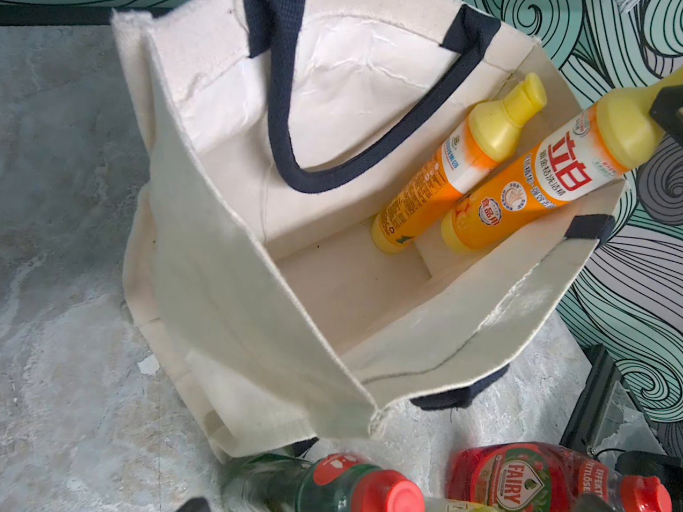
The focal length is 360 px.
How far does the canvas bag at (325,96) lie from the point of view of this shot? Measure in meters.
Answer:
Close to 0.251m.
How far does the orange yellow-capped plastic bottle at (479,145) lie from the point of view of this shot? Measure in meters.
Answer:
Close to 0.331m.
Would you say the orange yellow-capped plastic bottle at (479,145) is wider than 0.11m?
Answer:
No
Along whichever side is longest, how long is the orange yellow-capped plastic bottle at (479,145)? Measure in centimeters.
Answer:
22.9cm.
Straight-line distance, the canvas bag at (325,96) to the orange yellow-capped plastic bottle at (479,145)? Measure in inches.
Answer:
Estimated: 5.9in.
